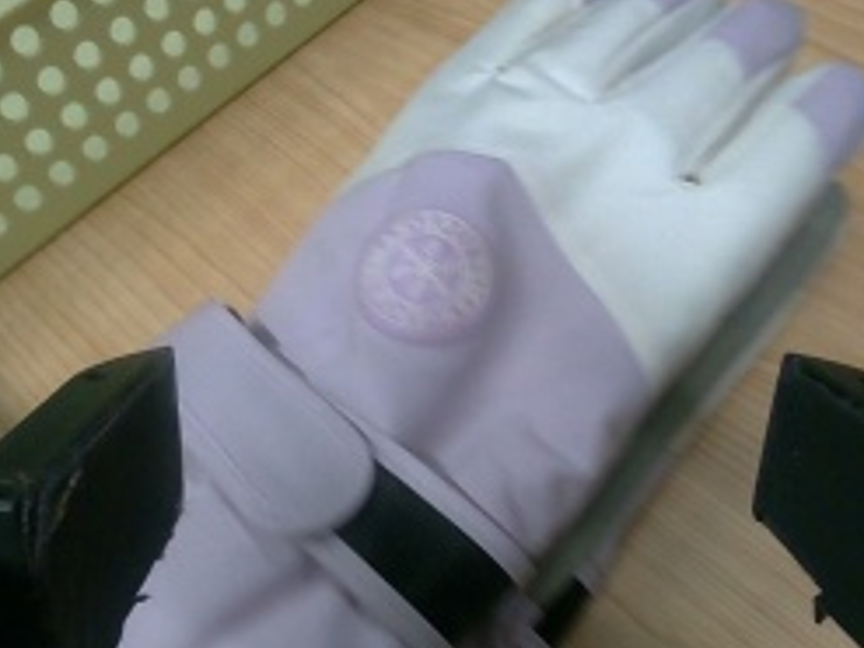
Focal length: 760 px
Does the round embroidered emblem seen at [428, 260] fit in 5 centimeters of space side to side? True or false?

true

